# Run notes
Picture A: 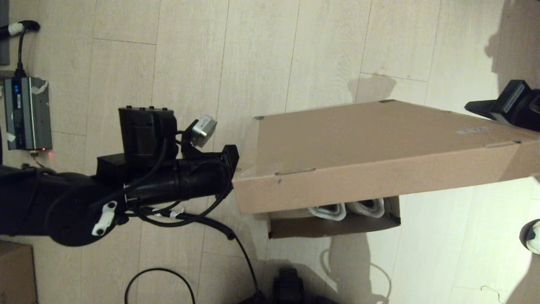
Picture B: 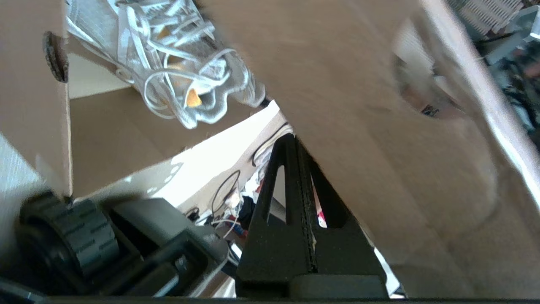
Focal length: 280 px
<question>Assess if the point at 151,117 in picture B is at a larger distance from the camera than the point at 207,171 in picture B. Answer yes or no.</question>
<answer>No.</answer>
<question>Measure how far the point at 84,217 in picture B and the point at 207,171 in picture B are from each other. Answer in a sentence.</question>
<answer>It comes to 48.8 centimetres.</answer>
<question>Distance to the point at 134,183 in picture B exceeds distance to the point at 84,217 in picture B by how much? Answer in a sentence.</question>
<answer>My estimate is 19.5 centimetres.</answer>
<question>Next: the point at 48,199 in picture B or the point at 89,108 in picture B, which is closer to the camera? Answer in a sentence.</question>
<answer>It looks like the point at 89,108 in picture B is nearer.</answer>
